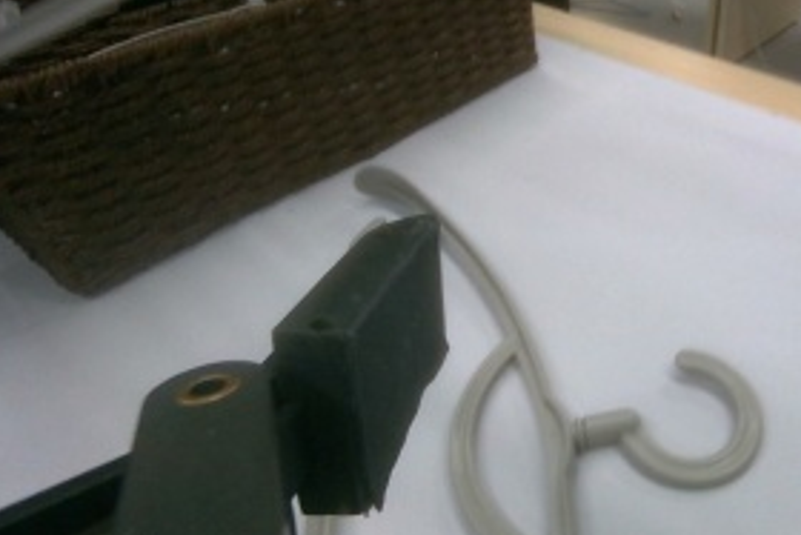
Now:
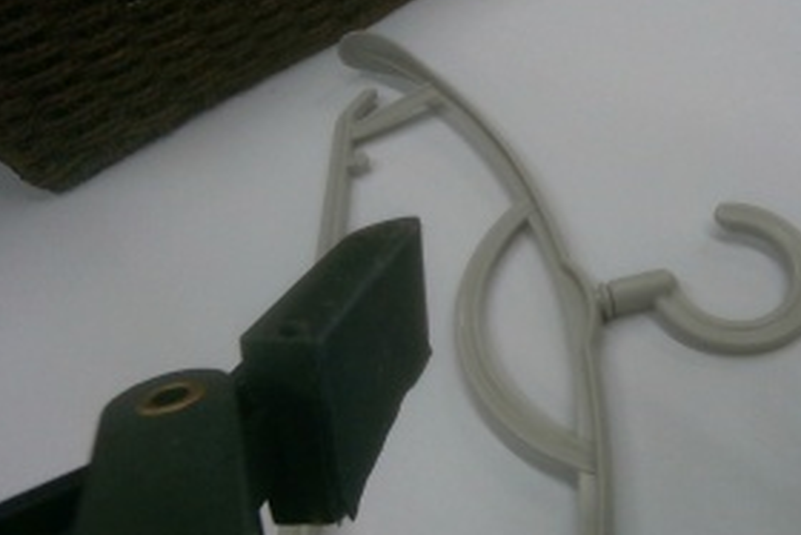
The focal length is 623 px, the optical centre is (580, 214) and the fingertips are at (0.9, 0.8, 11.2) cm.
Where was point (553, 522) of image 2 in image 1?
out of view
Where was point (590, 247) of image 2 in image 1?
[568, 384]
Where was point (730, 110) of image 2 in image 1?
[693, 259]
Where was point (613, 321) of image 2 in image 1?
[585, 454]
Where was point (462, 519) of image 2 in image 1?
out of view
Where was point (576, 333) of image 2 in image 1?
[553, 462]
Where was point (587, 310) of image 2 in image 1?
[564, 442]
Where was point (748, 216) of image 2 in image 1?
[703, 362]
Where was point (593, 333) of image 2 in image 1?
[568, 463]
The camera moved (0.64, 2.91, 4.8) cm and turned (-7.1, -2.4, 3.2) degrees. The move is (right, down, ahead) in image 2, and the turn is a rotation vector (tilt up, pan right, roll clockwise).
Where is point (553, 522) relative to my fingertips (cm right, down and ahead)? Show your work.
Same point in image 1: out of view, so can't triangulate
Depth by eye ≈ 18.1 cm
Right of the camera = (x − centre x) × depth ÷ focal length = (553 − 580) × 18.1 ÷ 623 = -0.8 cm
Down from the camera = (y − centre y) × depth ÷ focal length = (522 − 214) × 18.1 ÷ 623 = 8.9 cm
From the fingertips = (right, down, depth) − fingertips = (-0.8, 8.9, 18.1) − (0.9, 0.8, 11.2) = (-1.7, 8.1, 6.9) cm
Between the fingers? no
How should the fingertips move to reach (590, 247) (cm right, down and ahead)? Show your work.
Same point in image 1: (568, 384)
Lens distortion: small
With the camera's turn undone = (568, 384) rotated by (7.1, 2.4, -3.2) degrees = (601, 303)
Parallax in y = 303 − 247 = 56 px
Pixels from centre = 303 − 214 = 89 px
Depth = (focal length × move down − pixels from centre × move ahead) ÷ parallax = (623 × 2.91 − 89 × 4.8) ÷ 56 = (1812.93 − 427.2) ÷ 56 = 1385.73 ÷ 56 = 24.7 cm
Right of the camera = (x − centre x) × depth ÷ focal length = (590 − 580) × 24.7 ÷ 623 = 0.4 cm
Down from the camera = (y − centre y) × depth ÷ focal length = (247 − 214) × 24.7 ÷ 623 = 1.3 cm
From the fingertips = (right, down, depth) − fingertips = (0.4, 1.3, 24.7) − (0.9, 0.8, 11.2) = (-0.5, 0.5, 13.5) cm
Between the fingers? no
